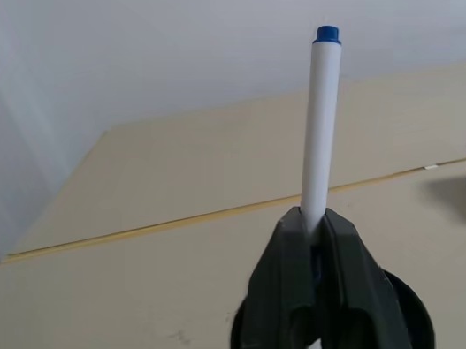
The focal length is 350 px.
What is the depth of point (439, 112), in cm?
66.6
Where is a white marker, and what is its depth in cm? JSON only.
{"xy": [317, 131], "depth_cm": 11.5}
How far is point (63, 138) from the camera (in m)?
1.117
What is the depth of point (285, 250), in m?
0.097
